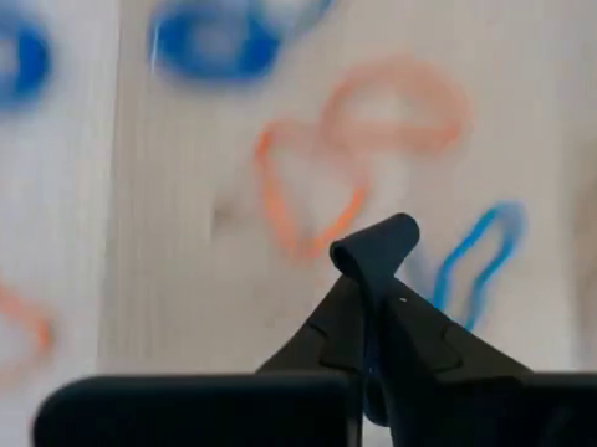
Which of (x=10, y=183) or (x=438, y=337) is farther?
(x=10, y=183)

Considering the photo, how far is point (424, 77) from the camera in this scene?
0.701 ft

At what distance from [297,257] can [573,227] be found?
6.07 inches

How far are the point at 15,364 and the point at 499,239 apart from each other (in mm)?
235

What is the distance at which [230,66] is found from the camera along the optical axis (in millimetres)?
206

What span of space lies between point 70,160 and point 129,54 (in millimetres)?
59

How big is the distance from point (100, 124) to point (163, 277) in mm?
78

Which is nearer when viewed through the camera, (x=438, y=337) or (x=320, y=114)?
(x=438, y=337)

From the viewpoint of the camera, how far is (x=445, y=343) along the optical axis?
0.07 m

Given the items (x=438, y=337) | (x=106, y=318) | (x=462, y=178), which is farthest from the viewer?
(x=462, y=178)

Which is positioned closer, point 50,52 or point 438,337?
point 438,337

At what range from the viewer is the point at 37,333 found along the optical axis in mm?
185

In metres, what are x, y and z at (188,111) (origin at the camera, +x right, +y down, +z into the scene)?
(-0.053, -0.055, 0.201)

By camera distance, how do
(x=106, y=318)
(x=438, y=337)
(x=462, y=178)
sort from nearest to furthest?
(x=438, y=337) → (x=106, y=318) → (x=462, y=178)

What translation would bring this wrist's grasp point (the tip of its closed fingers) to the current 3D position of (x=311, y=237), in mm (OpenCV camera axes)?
(-13, -11, 91)

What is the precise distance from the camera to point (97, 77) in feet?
0.66

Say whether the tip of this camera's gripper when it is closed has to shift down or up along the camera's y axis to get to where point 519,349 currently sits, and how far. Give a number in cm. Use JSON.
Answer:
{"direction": "down", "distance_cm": 4.8}

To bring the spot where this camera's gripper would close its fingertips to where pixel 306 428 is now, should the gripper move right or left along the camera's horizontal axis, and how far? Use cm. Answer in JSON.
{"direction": "left", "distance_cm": 1.9}

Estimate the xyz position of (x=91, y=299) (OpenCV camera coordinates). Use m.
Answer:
(-0.092, 0.034, 0.188)

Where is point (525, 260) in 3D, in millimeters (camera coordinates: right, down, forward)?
(122, 20, 207)

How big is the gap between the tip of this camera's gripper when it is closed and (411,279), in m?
0.10

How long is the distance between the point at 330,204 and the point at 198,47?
10.2 cm

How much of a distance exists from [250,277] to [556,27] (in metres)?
0.23

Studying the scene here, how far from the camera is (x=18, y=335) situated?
18.5 centimetres

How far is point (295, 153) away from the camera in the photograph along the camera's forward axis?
0.667 ft

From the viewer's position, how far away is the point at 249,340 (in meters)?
0.19

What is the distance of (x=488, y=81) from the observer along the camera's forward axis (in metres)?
0.22
